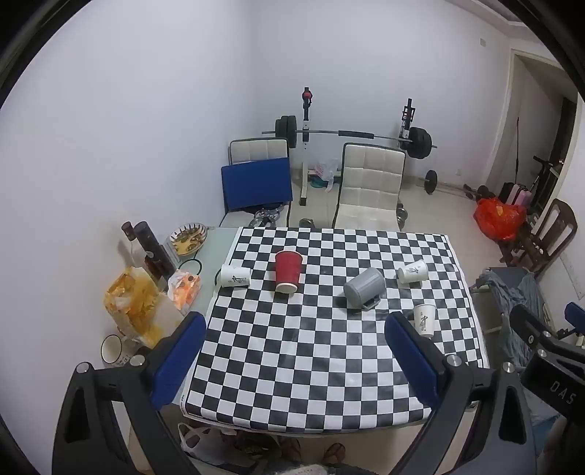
**I'm trying to figure out if the point at 286,420 or the point at 388,154 is closer to the camera. Which?**
the point at 286,420

**Which one's further back, the point at 413,197 or the point at 288,243?**
the point at 413,197

**camera to the point at 311,158 distance pls
Answer in m.**
2.38m

**which is deeper the point at 337,188 or the point at 316,121**
the point at 337,188

**how far is it the point at 288,243 to the point at 286,420
Answer in m.**
0.59m

